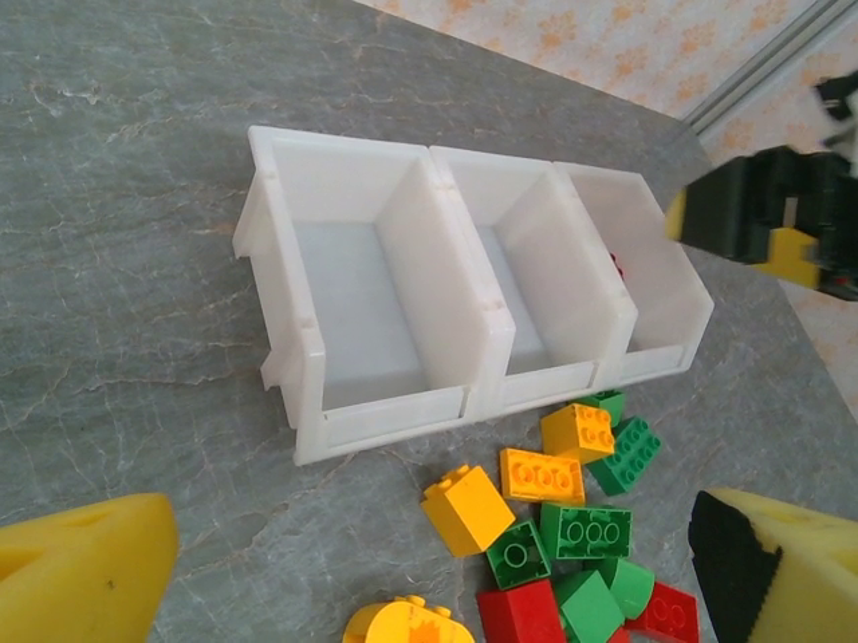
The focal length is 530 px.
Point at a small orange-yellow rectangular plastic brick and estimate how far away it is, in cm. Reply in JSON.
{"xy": [465, 508], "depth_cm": 29.8}
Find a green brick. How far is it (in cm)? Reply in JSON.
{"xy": [516, 555], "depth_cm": 31.9}
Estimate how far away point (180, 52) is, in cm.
39.6
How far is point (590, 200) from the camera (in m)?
0.495
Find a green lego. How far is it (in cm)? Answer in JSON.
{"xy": [577, 532], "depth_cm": 33.6}
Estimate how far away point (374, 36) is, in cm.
52.8
